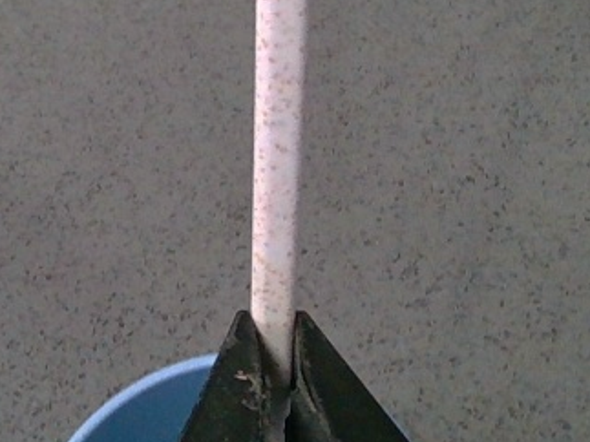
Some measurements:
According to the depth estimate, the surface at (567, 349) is 272 mm from the camera.
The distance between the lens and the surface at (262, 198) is 87 mm.
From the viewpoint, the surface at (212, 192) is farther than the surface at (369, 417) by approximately 269 mm.
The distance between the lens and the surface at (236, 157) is 364 mm.
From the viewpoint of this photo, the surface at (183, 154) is 372 mm away.
